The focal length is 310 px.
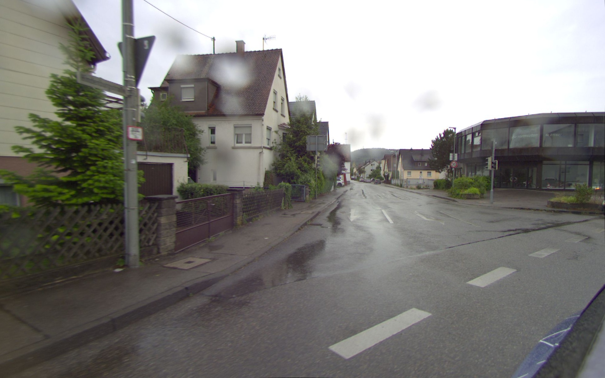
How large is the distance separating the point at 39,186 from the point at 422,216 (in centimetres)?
1229

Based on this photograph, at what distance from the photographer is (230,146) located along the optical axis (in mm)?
21065

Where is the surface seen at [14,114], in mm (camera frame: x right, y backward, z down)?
(-6238, -6859, -1502)

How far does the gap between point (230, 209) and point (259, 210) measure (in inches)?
81.5

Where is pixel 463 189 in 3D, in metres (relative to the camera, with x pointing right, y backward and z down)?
(13.53, -25.58, 0.32)

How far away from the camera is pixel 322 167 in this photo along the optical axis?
27379mm

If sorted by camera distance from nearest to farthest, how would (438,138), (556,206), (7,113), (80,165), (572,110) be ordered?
1. (80,165)
2. (7,113)
3. (556,206)
4. (572,110)
5. (438,138)

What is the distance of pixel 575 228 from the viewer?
33.9ft

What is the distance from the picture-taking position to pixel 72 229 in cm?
429

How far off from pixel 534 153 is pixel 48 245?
121ft

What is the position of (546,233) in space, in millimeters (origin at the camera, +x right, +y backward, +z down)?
(7257, -9138, 1366)

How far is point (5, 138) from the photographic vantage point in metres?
6.79

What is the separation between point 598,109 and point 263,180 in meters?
31.3

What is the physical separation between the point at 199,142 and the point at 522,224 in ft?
60.4

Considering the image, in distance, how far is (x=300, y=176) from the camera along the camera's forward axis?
69.8 ft

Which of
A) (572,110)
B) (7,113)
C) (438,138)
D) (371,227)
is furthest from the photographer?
(438,138)

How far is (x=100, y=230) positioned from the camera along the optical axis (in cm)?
463

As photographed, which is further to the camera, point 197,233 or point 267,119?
point 267,119

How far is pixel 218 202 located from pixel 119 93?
5.36 m

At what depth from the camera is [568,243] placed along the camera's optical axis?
25.7ft

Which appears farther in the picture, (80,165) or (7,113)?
(7,113)

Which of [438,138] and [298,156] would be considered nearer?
[298,156]

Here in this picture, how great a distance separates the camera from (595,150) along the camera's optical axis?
28.4 meters
